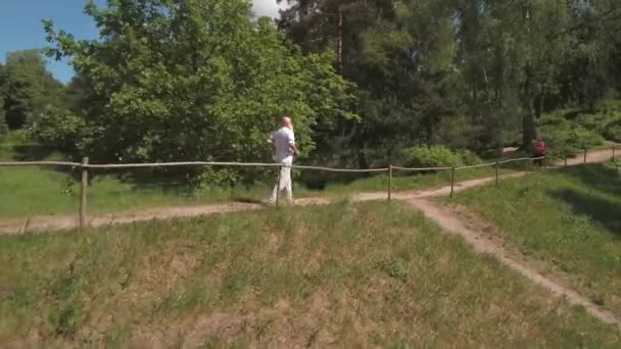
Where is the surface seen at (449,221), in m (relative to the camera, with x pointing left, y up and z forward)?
(-3.34, -1.14, 15.97)

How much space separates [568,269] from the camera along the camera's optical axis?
49.0 ft

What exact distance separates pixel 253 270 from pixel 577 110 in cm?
5330

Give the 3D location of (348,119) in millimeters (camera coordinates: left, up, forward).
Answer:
(-1759, 2509, 30609)

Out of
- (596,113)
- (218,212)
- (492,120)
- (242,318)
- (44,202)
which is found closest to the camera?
(242,318)

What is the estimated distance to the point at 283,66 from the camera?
21.1 metres

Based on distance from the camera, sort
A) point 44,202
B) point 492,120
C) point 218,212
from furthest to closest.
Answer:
point 492,120 > point 44,202 > point 218,212

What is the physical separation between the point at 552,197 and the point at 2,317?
54.9 ft

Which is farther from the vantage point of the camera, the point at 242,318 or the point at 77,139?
the point at 77,139

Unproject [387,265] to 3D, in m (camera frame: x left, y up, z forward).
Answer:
(-1.29, -1.53, 11.16)

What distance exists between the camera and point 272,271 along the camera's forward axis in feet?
30.7

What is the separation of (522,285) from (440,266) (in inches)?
76.0

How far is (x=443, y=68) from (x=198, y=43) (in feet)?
50.6

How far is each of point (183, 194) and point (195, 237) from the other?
4546mm

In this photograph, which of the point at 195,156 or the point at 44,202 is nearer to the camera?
the point at 44,202

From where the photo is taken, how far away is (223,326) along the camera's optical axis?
816cm

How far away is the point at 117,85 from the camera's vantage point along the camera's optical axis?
19.4 m

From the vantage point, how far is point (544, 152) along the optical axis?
28.8 meters

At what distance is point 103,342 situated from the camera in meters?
7.26

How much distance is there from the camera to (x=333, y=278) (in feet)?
32.8

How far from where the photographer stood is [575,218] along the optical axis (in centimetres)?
1833

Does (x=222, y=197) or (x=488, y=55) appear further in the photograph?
(x=488, y=55)

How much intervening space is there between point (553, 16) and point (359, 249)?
2061 cm
